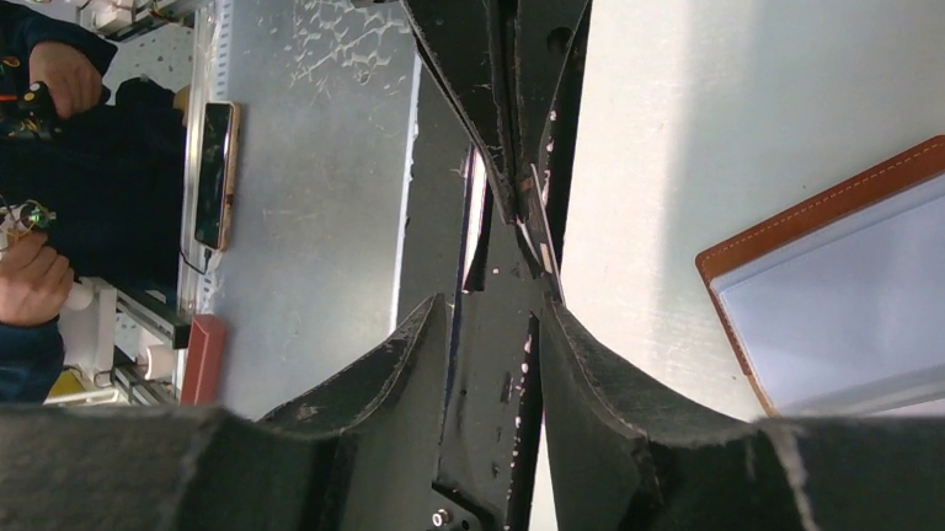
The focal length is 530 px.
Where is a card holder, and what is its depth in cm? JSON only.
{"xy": [852, 336], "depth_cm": 20.0}
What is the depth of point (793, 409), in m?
0.21
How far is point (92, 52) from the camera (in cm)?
78.5
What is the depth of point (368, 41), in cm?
41.6
